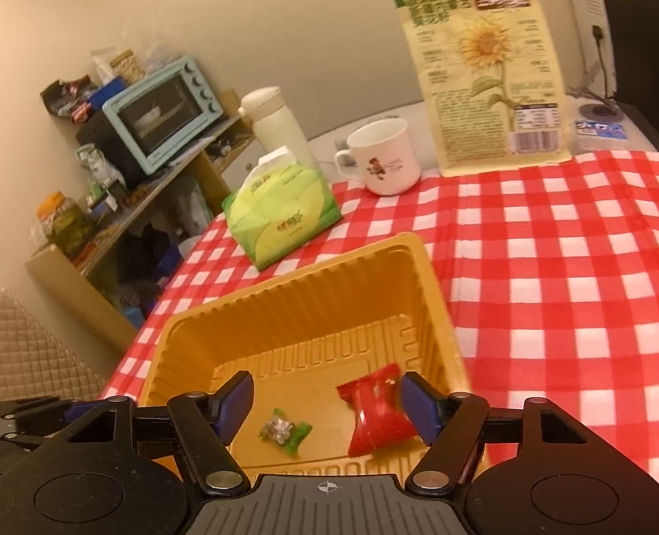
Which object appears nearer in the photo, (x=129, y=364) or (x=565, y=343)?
(x=565, y=343)

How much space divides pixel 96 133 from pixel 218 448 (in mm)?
1220

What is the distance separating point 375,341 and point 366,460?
10.7cm

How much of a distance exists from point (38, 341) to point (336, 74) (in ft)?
4.111

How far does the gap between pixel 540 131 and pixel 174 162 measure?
1.051 m

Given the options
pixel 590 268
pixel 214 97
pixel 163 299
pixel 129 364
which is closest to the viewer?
pixel 590 268

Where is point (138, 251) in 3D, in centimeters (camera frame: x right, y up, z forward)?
(-67.2, 6.8, 111.5)

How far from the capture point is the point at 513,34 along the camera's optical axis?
328mm

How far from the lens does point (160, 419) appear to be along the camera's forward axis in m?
0.080

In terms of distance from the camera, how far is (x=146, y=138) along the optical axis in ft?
3.251

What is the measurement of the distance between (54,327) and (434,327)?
123.2 centimetres

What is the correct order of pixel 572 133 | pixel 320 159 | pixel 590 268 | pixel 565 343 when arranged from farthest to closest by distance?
1. pixel 320 159
2. pixel 572 133
3. pixel 590 268
4. pixel 565 343

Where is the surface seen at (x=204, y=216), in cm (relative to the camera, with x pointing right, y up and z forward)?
(-45.5, 19.2, 122.4)

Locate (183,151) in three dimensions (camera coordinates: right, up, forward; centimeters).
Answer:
(-50.9, 41.4, 111.7)

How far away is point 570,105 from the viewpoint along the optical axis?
46.4 centimetres

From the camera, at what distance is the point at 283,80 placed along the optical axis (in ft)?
3.757

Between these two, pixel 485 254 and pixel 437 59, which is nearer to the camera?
pixel 485 254

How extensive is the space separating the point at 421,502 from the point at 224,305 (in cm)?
30.4

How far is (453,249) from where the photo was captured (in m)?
0.346

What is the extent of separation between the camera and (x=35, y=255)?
2.522ft

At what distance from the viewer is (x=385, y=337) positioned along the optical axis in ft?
0.994

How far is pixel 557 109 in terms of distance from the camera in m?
0.348

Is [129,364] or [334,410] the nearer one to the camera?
[334,410]
